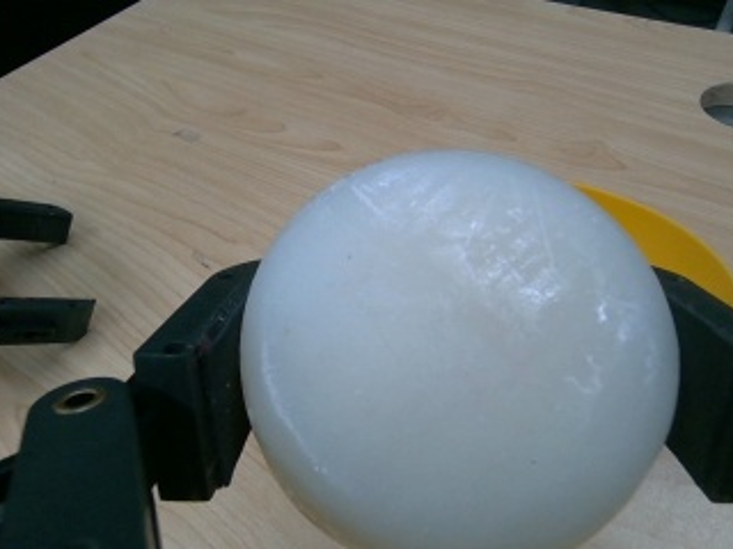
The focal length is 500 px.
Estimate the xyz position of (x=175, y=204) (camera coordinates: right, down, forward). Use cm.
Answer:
(-11.9, -4.4, 31.9)

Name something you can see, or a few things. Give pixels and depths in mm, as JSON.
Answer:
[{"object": "ball", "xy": [461, 353], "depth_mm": 67}]

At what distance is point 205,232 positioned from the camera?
30.0cm

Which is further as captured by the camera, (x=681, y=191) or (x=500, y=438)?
(x=681, y=191)

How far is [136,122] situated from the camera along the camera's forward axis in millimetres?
386

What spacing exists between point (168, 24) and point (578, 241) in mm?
521

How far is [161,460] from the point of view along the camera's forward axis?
2.80 inches

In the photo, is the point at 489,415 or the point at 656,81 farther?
the point at 656,81

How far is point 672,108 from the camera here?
30.5 cm

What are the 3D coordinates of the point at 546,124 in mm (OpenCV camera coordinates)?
(117, -97, 314)

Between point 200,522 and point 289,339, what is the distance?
16.3 centimetres

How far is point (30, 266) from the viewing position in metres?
0.306

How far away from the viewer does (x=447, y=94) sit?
350 mm

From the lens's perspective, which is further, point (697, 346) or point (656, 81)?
point (656, 81)

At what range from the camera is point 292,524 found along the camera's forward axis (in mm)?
192

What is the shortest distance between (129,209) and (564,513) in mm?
323

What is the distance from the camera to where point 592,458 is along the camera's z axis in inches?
2.49

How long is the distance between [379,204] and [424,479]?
4.0cm
